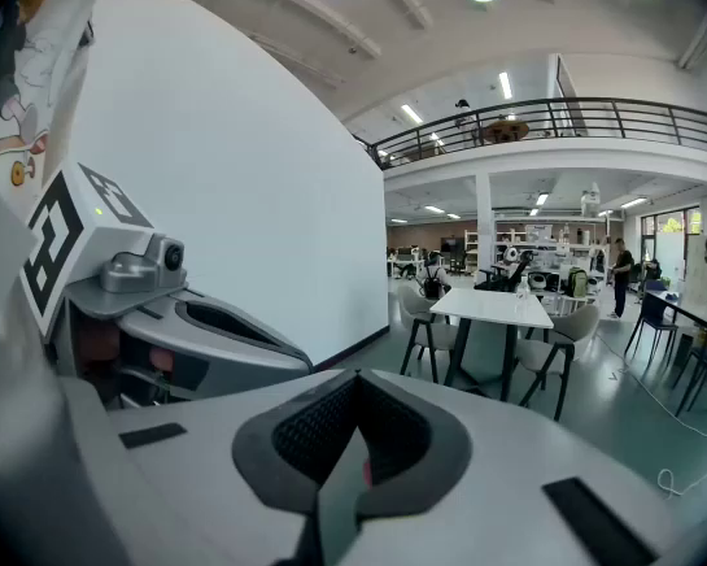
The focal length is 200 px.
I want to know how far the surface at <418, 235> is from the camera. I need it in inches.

Approximately 267.2 in

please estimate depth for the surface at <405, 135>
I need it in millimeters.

Approximately 3685 mm

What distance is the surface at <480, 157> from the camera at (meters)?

Approximately 2.594 m

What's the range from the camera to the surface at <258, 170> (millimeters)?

Approximately 1141 mm

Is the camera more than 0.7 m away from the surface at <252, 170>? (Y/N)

Y

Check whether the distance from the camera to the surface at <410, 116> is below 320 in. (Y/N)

Y

